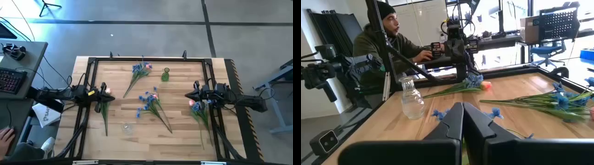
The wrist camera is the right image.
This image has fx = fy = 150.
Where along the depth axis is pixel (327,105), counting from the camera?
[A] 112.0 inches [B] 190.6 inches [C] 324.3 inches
A
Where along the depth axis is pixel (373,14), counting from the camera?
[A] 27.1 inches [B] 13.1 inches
A
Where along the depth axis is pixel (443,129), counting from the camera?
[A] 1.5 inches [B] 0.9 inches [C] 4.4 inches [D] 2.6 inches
D
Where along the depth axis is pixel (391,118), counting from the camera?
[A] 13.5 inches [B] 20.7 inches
B
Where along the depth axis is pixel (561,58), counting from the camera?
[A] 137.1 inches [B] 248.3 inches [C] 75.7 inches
A
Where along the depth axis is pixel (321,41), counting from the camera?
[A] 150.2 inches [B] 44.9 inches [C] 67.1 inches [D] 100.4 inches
D
